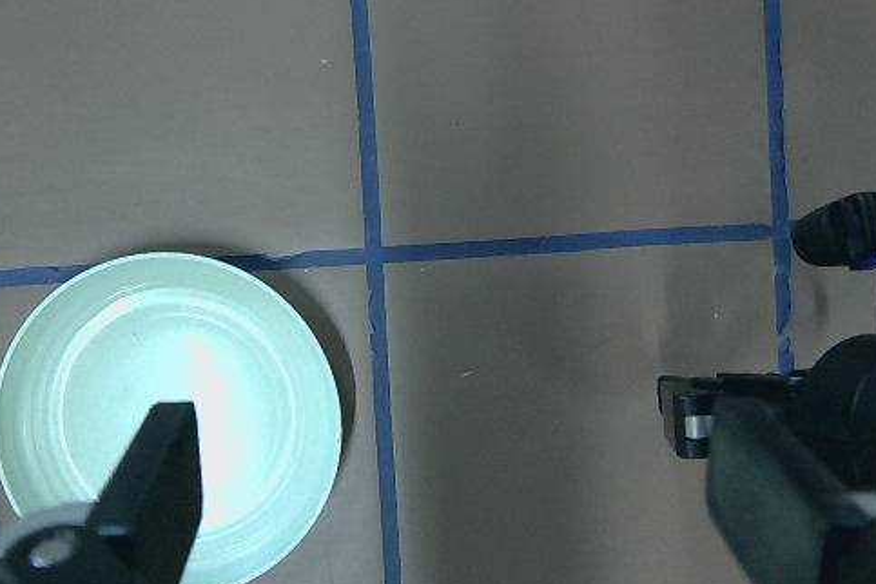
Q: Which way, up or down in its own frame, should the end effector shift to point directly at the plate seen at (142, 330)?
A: Down.
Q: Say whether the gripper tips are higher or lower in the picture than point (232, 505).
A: Higher.
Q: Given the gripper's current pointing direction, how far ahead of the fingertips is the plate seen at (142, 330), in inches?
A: 12.6 inches forward.
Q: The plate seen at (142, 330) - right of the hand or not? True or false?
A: False.
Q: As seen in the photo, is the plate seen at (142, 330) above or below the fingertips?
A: Above.
